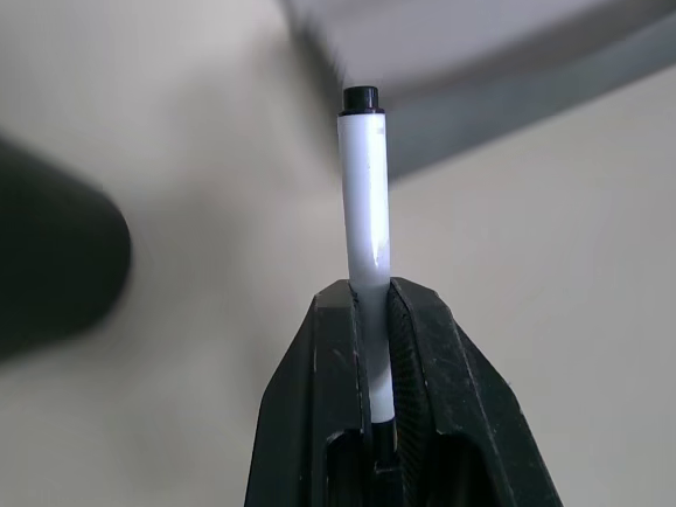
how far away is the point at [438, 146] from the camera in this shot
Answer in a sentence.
The z-distance from the camera to the point at [438, 146] is 17 cm.
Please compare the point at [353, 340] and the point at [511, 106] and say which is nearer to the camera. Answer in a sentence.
Out of the point at [353, 340] and the point at [511, 106], closest to the camera is the point at [353, 340].
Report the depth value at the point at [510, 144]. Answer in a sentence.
From the viewpoint of this photo, the point at [510, 144] is 17 cm away.
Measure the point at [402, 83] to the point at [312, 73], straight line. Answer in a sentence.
The distance from the point at [402, 83] to the point at [312, 73] is 3 cm.
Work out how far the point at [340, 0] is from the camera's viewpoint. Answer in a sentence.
The point at [340, 0] appears at a camera distance of 17 cm.
